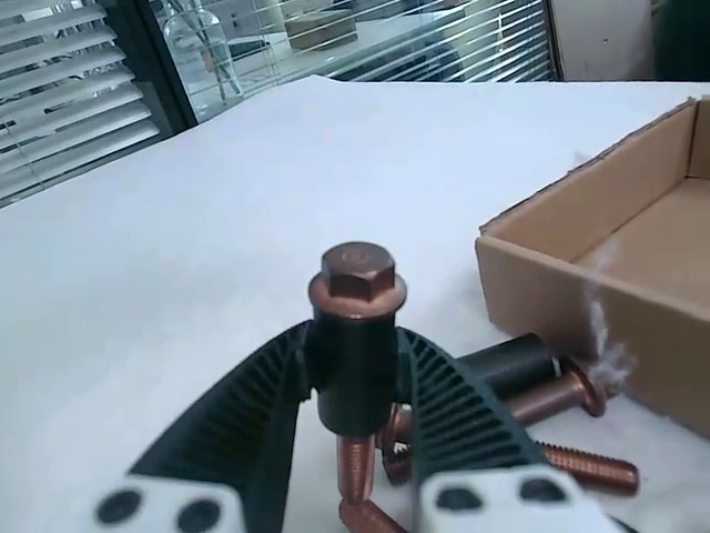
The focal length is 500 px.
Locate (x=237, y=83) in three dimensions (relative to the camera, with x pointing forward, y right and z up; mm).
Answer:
(779, -196, 285)

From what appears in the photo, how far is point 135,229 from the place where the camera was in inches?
14.90

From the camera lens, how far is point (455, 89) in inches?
21.38

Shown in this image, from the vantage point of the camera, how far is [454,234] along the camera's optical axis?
10.97 inches

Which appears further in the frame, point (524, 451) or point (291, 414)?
point (291, 414)

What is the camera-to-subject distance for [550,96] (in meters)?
0.460

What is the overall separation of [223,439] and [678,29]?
1.655 m

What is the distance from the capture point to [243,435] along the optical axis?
9.0 cm

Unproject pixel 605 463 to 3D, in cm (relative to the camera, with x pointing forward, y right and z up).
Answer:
(13.7, 6.5, -5.3)

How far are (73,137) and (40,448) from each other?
537mm

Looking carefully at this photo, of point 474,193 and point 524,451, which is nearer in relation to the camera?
point 524,451

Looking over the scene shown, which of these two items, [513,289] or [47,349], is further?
[47,349]

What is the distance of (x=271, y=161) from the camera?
456mm

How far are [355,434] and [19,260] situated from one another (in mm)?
361

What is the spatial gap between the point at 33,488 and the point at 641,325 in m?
0.213

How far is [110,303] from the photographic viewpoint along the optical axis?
29.0 centimetres

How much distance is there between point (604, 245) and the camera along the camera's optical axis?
0.765 ft

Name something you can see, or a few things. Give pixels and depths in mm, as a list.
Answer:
- black sleeve (353,383): 113 mm
- copper bolt (357,279): 104 mm
